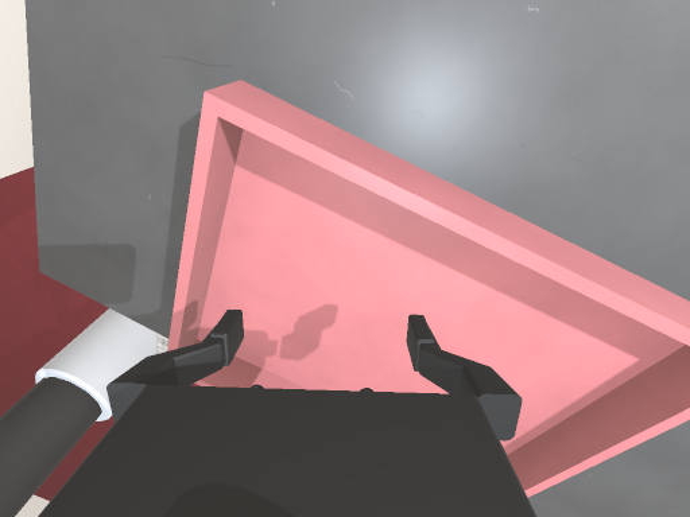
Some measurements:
Between the spot at pixel (252, 23) and the tray @ (388, 263), the one closer to the camera is the spot at pixel (252, 23).
Along the camera's viewing axis, the spot at pixel (667, 505) is 299 millimetres out.
The spot at pixel (555, 222) sits 189 millimetres from the camera.
The distance from the camera to the spot at pixel (535, 479) is 265 millimetres.
Looking through the camera, the spot at pixel (334, 49) is about 167 millimetres away.
The distance between the lens and the spot at pixel (187, 31) is 177 millimetres.
The distance between the lens and the spot at pixel (338, 11) is 159 millimetres.
